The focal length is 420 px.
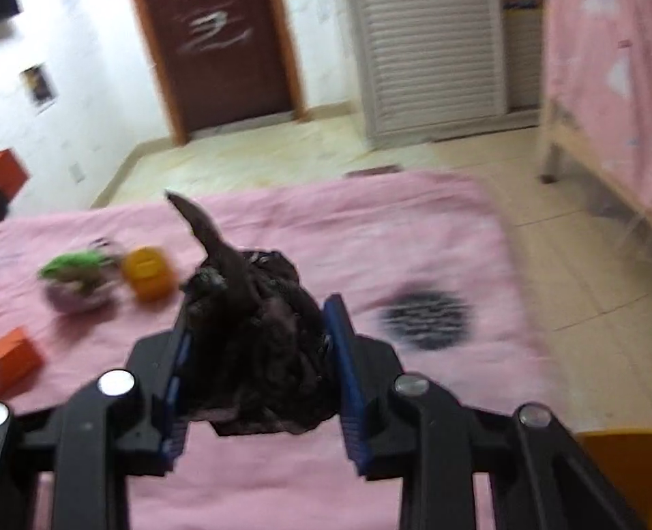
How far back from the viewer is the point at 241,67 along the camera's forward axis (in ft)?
7.857

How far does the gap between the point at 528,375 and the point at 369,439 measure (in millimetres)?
162

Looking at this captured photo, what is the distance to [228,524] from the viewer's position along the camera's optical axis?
15.6 cm

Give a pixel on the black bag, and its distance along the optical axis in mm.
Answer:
(256, 357), 100 mm

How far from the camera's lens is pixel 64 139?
1693 mm

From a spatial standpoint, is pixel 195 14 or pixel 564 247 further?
pixel 195 14

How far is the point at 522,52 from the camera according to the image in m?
1.862

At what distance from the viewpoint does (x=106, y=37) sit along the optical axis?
81.05 inches

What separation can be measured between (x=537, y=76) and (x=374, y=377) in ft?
7.982

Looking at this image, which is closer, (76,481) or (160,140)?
(76,481)

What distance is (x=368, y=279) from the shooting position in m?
0.277

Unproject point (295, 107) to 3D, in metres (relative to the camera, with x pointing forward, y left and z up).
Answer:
(2.527, 0.178, 0.994)

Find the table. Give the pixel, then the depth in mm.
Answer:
(490, 218), 308 mm

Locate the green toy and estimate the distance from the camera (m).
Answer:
(75, 269), 0.273 m

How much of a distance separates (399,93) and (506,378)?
1.969 metres

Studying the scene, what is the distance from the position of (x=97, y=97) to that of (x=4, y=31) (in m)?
0.881

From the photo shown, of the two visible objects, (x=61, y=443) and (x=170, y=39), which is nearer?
(x=61, y=443)

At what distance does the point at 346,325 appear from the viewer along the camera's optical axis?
4.23 inches

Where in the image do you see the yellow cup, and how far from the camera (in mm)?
[150,275], 279 mm

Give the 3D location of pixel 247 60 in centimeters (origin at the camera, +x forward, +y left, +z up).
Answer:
(237.4, 47.1, 127.7)

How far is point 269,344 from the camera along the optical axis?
10.1 cm
